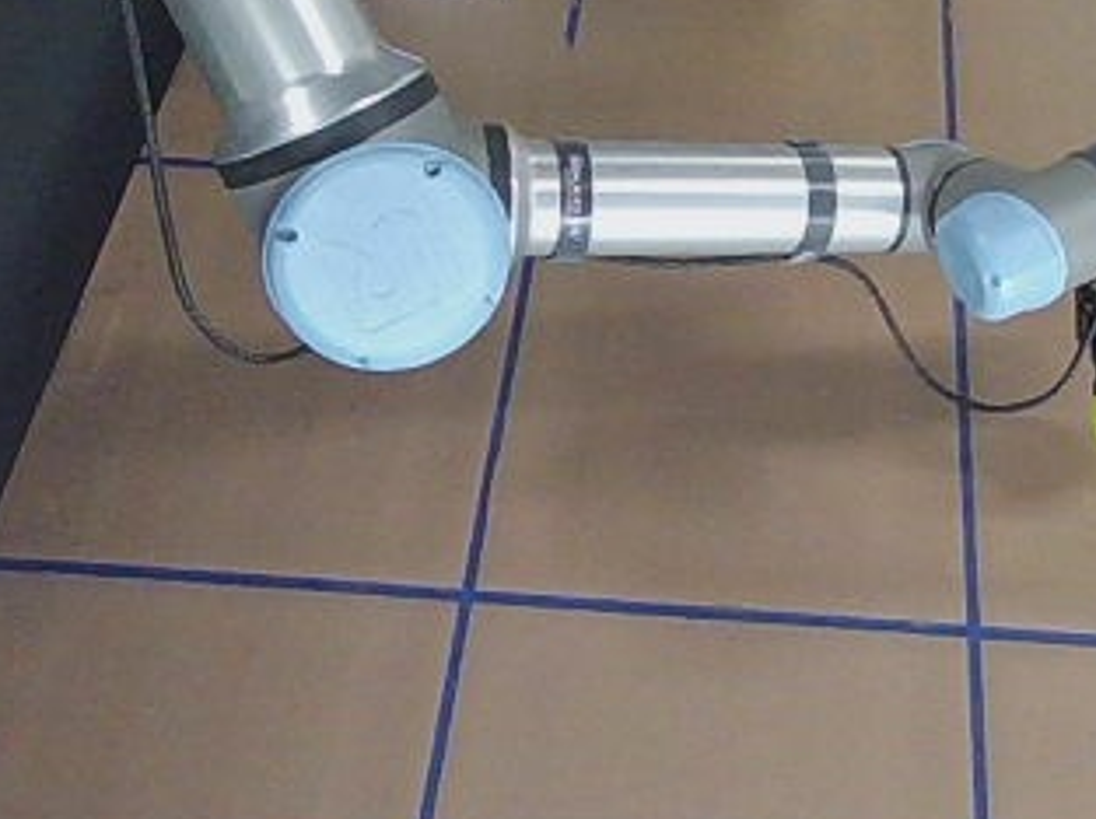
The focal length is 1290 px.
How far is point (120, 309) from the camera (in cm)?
117.2
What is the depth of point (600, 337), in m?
1.160
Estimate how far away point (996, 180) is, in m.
0.813
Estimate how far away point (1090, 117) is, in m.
1.311
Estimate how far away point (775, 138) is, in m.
1.294
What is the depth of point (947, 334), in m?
1.163
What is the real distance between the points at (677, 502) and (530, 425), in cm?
14.6
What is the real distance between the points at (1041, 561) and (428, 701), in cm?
49.1
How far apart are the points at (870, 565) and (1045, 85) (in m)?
0.558
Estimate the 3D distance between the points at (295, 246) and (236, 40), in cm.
10.1
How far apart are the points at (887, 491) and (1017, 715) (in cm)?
19.9
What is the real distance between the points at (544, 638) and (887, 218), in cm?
43.2
